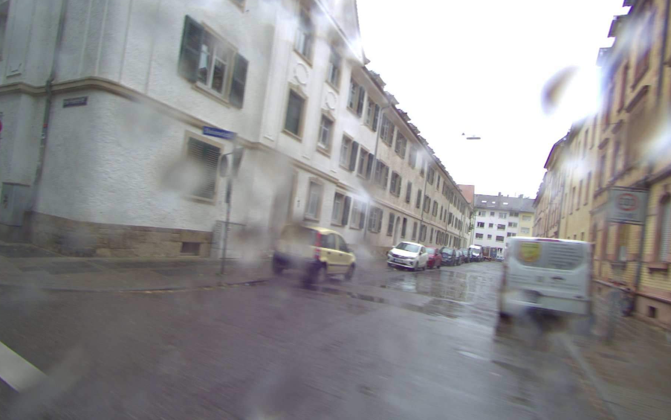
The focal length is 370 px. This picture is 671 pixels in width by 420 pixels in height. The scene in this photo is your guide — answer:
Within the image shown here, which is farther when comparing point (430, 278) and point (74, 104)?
point (430, 278)

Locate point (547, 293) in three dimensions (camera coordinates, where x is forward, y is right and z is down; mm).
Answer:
(7893, 4599, 1748)

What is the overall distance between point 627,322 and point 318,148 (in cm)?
1193

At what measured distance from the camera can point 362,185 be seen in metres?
22.1

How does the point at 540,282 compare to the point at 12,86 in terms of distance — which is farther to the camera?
the point at 12,86

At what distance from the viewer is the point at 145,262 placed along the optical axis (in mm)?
8273

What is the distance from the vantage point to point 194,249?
10.9 metres

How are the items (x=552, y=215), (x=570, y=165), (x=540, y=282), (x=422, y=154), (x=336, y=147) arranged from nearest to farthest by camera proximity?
(x=540, y=282), (x=336, y=147), (x=570, y=165), (x=422, y=154), (x=552, y=215)

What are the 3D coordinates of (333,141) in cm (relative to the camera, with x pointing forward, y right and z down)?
(1731, -12, -306)

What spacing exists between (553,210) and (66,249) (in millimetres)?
43734

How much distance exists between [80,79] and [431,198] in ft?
118

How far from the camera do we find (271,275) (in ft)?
32.3

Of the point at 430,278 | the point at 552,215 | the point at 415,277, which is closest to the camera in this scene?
the point at 415,277

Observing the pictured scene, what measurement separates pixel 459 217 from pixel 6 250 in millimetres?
61813

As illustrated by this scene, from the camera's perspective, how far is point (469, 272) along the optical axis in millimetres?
27227

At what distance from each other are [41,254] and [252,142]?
6.53 m

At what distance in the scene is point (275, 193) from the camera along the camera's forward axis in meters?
13.6

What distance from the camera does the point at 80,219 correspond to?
26.1 ft

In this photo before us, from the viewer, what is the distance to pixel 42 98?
9470 mm

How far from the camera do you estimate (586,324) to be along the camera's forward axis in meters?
8.04

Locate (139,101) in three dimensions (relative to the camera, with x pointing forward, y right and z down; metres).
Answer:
(8.85, -4.69, -2.49)

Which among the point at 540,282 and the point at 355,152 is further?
the point at 355,152

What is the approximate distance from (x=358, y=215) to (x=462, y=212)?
47890mm
